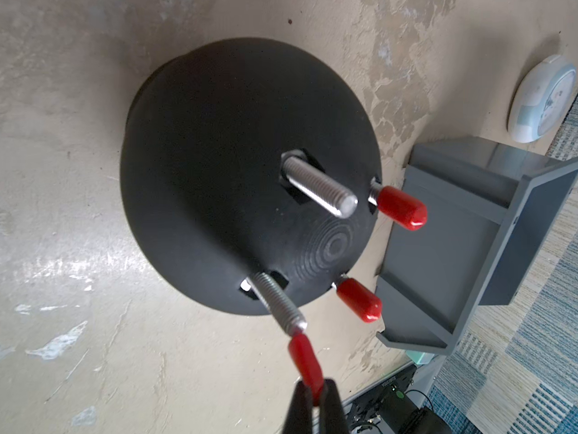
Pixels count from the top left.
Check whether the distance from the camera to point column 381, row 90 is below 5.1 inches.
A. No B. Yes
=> A. No
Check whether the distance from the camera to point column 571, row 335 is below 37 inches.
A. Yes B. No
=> A. Yes
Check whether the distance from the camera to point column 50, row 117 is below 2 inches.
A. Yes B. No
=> B. No
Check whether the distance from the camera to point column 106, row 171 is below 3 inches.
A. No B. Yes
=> A. No
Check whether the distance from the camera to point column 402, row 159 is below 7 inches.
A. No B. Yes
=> A. No
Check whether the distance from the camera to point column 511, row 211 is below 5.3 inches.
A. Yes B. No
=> B. No
